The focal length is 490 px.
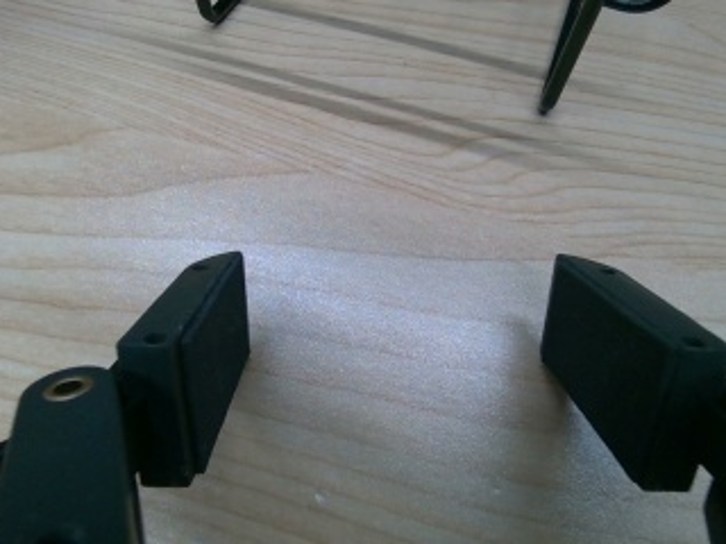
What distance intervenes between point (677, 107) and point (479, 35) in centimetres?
6.2

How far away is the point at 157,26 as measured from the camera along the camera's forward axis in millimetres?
157

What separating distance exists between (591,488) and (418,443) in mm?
34

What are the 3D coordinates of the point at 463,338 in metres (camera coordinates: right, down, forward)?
(0.022, 0.015, 0.108)

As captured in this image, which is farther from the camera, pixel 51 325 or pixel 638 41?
pixel 638 41

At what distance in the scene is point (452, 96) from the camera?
0.143 metres

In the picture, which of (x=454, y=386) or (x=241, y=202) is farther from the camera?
(x=241, y=202)

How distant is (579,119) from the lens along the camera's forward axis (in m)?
0.139

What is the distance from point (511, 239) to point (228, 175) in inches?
2.90

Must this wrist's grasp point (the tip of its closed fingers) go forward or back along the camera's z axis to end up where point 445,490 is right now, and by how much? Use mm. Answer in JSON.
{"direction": "back", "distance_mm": 19}

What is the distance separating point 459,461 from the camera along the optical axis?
0.316ft

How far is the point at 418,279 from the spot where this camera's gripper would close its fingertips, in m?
0.008

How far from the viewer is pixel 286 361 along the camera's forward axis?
0.344 feet

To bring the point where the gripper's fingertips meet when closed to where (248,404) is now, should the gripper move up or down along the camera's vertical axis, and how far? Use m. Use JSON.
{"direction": "down", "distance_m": 0.021}

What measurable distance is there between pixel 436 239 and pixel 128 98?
9.8 centimetres

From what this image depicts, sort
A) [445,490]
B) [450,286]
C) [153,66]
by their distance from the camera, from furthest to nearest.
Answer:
1. [153,66]
2. [450,286]
3. [445,490]

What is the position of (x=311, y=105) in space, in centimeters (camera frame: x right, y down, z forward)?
(-1.5, -4.8, 14.0)

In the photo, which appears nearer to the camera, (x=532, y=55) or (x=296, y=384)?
(x=296, y=384)

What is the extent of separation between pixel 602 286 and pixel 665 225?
59 mm

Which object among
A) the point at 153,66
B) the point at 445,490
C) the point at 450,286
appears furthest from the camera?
the point at 153,66

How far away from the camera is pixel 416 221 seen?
0.401ft

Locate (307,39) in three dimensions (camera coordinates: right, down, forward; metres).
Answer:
(-0.017, -0.073, 0.154)

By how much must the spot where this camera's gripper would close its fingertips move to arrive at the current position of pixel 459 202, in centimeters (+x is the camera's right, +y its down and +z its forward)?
(1.7, -2.4, 1.3)

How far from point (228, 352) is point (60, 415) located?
2.9cm

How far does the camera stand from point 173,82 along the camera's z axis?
0.474 feet

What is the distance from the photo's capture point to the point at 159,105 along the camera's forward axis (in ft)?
0.459

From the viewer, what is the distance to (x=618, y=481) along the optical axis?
96mm
